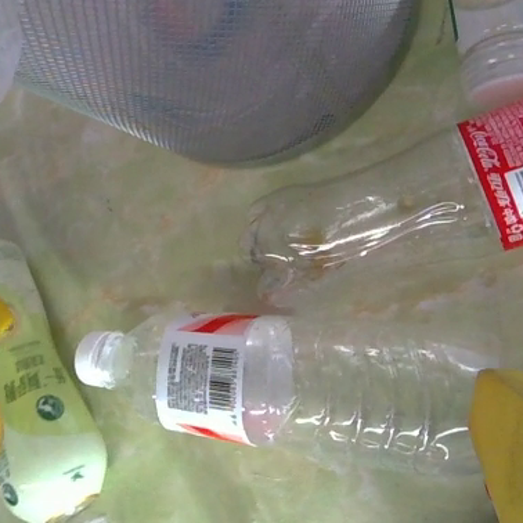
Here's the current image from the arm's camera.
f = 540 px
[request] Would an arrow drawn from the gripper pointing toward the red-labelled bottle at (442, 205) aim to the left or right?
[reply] right
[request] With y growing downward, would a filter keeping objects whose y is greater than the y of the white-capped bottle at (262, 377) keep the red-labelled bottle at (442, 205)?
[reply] no
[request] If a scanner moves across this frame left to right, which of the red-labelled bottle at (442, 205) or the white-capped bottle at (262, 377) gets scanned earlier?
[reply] the white-capped bottle
